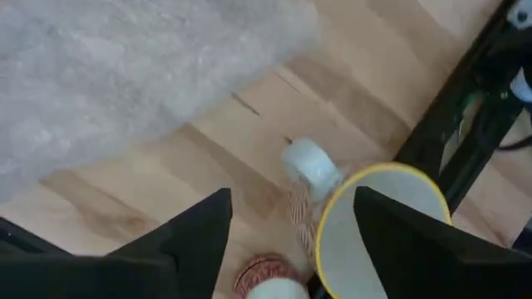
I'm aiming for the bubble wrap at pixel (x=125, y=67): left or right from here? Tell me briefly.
Left, judging by the image.
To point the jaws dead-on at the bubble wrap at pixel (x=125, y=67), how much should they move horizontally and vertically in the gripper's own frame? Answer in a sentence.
Move the gripper 12.9 cm to the left and 4.2 cm up.
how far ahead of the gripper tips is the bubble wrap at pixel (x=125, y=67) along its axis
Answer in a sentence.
It's 13.6 cm.
